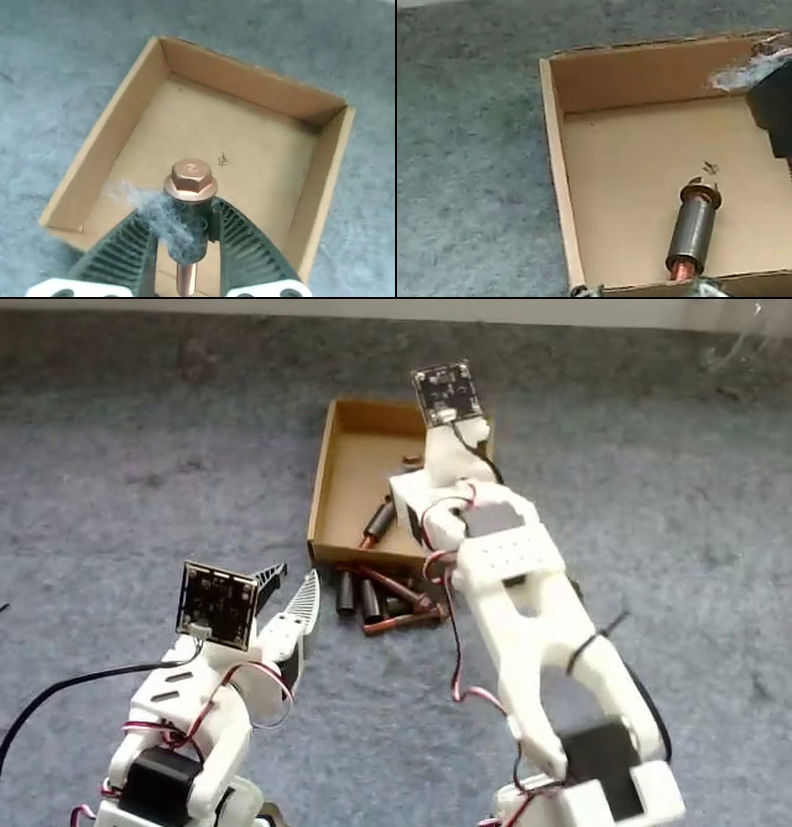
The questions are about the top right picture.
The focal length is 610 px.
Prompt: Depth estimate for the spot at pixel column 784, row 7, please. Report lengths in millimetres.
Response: 456 mm

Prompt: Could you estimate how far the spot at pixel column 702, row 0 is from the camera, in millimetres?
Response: 466 mm

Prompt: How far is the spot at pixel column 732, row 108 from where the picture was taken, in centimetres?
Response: 36.6 cm

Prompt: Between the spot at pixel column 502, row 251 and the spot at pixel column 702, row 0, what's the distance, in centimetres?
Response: 26.4 cm

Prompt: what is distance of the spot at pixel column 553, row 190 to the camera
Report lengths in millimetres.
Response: 325 mm

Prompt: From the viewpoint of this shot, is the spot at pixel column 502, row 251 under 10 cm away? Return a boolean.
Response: False

